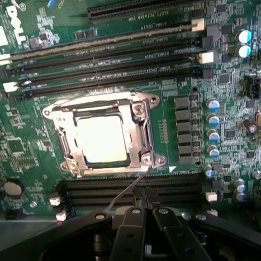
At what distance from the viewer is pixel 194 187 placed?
20.0 cm

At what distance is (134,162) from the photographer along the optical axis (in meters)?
0.194

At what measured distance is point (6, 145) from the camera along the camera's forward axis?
216mm

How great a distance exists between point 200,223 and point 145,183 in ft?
0.367

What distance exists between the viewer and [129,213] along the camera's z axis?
0.107m

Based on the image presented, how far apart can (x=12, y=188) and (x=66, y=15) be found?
7.15 inches

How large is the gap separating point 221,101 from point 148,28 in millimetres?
78

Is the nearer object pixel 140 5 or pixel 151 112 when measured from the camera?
pixel 140 5

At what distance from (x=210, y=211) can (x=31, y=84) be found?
18.9 cm

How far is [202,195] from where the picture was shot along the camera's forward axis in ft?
0.628

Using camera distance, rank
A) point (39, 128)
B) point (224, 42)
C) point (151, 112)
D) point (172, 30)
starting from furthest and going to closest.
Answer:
1. point (39, 128)
2. point (151, 112)
3. point (224, 42)
4. point (172, 30)

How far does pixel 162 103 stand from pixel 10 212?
0.706ft

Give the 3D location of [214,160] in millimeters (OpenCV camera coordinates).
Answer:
(73, 26, 192)

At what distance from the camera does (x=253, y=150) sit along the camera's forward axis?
18.4 centimetres

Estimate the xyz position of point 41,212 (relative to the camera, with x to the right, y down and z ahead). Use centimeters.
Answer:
(-10.2, 9.3, 24.8)

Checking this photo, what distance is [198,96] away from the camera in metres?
0.171

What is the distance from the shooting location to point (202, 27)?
13.3 centimetres

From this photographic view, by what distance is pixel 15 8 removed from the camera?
16.3 cm

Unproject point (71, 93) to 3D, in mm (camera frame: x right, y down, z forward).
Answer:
(-49, -31, 182)

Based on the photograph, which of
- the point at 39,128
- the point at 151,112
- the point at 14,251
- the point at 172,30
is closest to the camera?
the point at 14,251

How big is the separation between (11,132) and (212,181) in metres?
0.193

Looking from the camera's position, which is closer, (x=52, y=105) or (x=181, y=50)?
(x=181, y=50)

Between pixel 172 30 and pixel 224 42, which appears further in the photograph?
pixel 224 42
